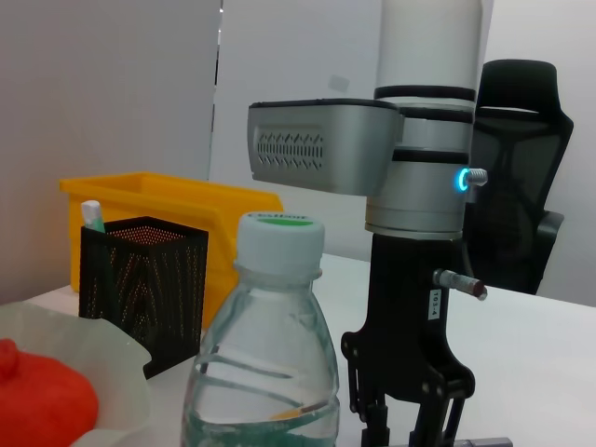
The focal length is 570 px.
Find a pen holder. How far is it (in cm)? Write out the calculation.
Pixel: (143, 267)
Endpoints: (79, 295), (202, 299)
Size in the image = √((202 - 79)² + (299 - 295)²) = 123 px
Actual size ≈ 9.7 cm
Depth = focal length · actual size / size in the image = 570 · 9.7 / 123 = 45.0 cm
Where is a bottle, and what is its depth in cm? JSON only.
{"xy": [264, 386], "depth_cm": 19.2}
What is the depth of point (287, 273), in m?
0.197
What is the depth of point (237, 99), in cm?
89.9
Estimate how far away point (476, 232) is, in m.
2.250
